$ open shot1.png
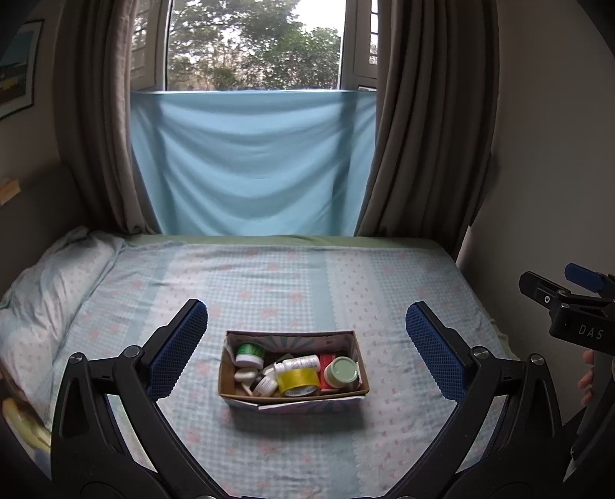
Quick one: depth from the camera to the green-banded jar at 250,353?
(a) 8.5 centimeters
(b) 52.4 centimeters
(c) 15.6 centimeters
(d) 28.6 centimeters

b

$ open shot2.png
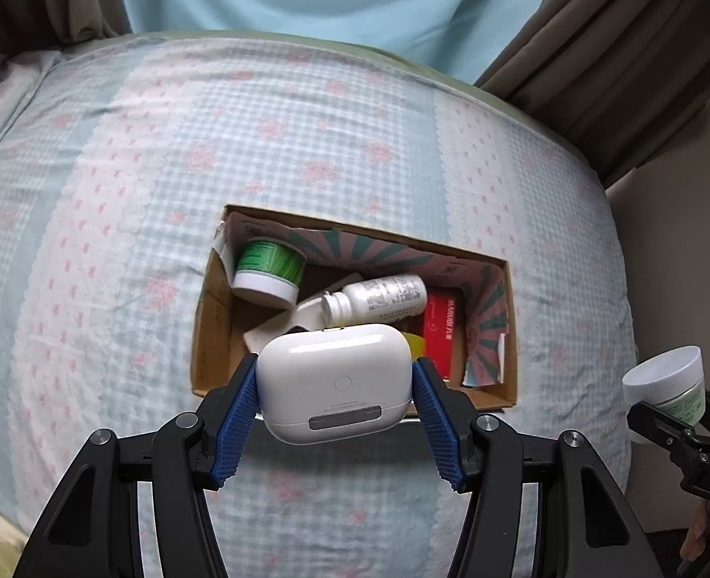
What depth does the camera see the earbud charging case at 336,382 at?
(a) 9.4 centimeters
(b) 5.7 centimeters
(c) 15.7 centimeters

a

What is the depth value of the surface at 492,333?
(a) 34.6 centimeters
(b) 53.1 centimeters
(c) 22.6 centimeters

a

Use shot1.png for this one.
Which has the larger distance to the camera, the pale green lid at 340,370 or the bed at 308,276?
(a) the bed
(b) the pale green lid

a

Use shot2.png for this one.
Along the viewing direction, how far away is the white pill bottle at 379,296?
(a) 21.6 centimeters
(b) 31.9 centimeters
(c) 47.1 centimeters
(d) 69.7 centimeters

b

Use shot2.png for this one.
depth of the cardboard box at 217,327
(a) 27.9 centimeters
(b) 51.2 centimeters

a

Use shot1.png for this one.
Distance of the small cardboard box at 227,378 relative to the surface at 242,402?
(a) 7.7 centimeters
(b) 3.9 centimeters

a

